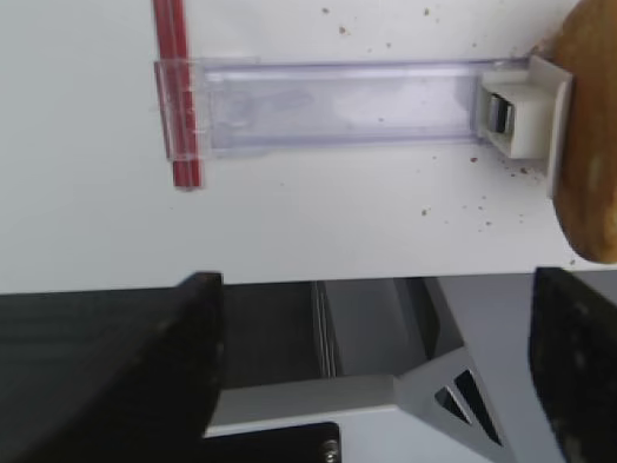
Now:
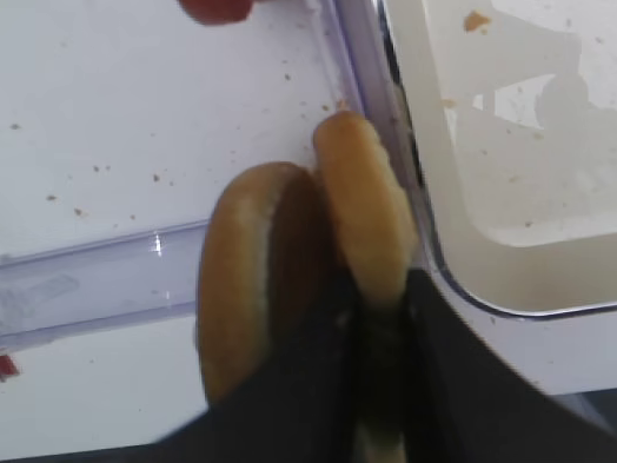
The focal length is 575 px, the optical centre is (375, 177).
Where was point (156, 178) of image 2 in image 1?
[426, 12]
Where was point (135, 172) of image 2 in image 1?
[412, 3]
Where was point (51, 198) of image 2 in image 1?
[325, 11]
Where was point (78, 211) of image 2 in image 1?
[342, 29]
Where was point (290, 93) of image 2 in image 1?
out of view
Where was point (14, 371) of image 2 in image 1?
[200, 184]
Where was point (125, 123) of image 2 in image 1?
out of view
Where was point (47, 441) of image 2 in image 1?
[198, 266]
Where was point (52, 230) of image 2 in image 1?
[312, 43]
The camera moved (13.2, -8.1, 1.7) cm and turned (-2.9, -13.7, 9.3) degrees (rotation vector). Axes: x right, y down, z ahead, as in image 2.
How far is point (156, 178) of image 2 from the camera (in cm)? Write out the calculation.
In image 1: (426, 12)
Lens distortion: small
Without the rotation = (426, 12) rotated by (2.9, 13.7, -9.3) degrees = (539, -47)
Shift in x = 539 − 156 = 383 px
Pixels from centre = 539 − 375 = 164 px
Depth = (focal length × move right − pixels from centre × move ahead) ÷ shift = (575 × 13.2 − 164 × 1.7) ÷ 383 = (7590 − 278.8) ÷ 383 = 7311.2 ÷ 383 = 19.1 cm
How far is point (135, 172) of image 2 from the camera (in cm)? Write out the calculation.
In image 1: (412, 3)
Lens distortion: small
Without the rotation = (412, 3) rotated by (2.9, 13.7, -9.3) degrees = (523, -52)
Shift in x = 523 − 135 = 388 px
Pixels from centre = 523 − 375 = 148 px
Depth = (focal length × move right − pixels from centre × move ahead) ÷ shift = (575 × 13.2 − 148 × 1.7) ÷ 388 = (7590 − 251.6) ÷ 388 = 7338.4 ÷ 388 = 18.9 cm
